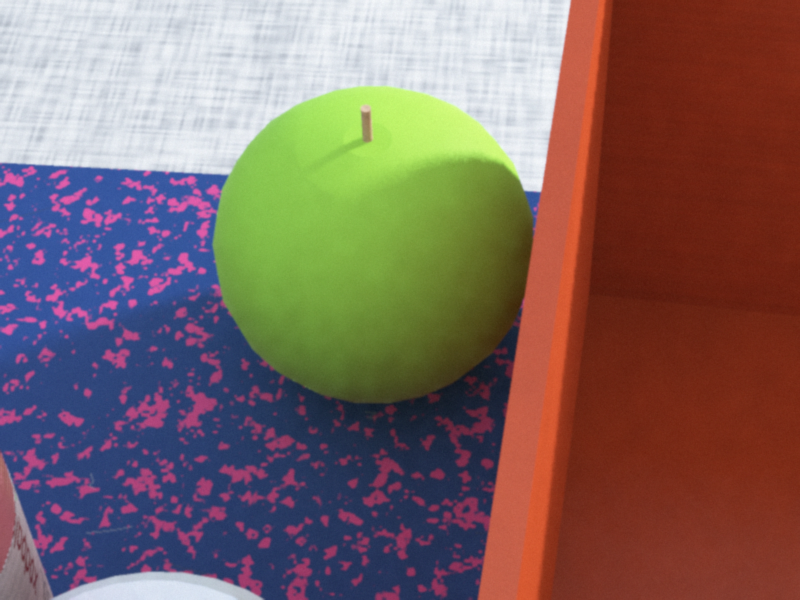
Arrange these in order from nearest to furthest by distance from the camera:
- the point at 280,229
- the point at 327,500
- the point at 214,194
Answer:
the point at 280,229
the point at 327,500
the point at 214,194

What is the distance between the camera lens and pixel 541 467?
270 mm

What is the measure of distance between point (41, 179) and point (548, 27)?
1056 mm

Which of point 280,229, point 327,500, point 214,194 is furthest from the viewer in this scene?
point 214,194

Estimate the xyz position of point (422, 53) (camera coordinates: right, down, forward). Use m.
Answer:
(0.019, -0.213, 1.513)

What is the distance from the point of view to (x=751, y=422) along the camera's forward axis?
0.452 meters

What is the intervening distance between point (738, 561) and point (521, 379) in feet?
0.626

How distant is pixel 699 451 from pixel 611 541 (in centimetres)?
3.6

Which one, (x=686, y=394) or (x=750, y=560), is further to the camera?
(x=686, y=394)

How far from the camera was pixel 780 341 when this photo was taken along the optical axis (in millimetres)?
469

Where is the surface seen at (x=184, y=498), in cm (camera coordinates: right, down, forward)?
(-5.5, 5.1, 44.6)

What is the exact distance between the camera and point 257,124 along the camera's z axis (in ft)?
4.799

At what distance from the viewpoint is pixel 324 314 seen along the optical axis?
1.360ft

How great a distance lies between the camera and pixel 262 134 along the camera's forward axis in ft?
1.437

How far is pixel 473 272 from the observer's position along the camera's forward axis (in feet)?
1.371

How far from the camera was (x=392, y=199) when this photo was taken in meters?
0.411

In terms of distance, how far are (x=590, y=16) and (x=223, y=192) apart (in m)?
0.158

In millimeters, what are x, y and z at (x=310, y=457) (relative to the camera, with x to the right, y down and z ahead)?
(-23, 41, 453)

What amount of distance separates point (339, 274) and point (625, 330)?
0.099 meters

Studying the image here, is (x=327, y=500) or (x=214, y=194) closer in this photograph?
(x=327, y=500)

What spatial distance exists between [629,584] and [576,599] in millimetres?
14

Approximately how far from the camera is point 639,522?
0.434 m

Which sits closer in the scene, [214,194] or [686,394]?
[686,394]
